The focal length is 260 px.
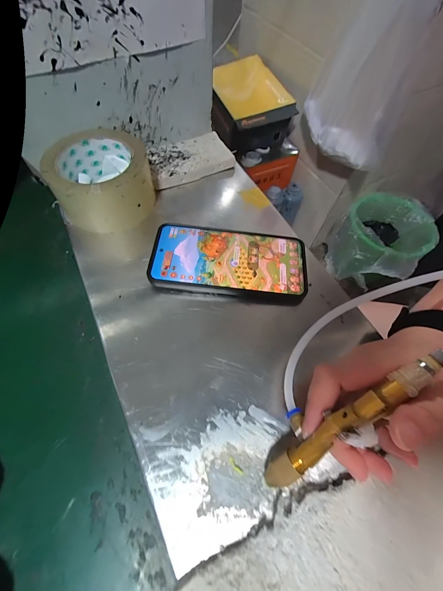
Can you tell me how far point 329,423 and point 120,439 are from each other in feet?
0.563

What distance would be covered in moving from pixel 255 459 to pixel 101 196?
10.84 inches

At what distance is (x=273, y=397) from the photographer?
224mm

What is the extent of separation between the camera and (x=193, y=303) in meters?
0.265

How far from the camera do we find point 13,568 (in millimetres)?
188

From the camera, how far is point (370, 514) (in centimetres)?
17.9

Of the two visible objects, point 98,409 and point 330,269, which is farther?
point 330,269

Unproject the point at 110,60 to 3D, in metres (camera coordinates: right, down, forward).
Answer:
(-0.112, -0.238, 0.267)

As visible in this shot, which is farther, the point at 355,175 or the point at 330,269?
the point at 330,269

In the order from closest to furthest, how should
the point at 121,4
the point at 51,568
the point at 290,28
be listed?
1. the point at 51,568
2. the point at 121,4
3. the point at 290,28

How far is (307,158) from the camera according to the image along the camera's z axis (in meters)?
0.975

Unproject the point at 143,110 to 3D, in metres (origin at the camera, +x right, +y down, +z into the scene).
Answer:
(-0.094, -0.223, 0.317)

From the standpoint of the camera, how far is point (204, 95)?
1.100 feet

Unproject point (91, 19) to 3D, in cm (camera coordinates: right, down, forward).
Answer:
(-11.8, -25.1, 23.8)

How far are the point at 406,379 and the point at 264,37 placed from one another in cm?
120.1

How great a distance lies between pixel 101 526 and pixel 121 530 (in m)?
0.015

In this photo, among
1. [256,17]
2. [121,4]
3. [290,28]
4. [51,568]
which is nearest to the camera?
[51,568]

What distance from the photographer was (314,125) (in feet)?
2.644

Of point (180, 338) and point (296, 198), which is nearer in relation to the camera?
point (180, 338)

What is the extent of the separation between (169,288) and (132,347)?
0.068 metres

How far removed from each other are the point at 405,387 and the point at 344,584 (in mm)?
130

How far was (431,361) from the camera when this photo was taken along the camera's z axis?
154 mm

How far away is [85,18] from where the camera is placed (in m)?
0.237
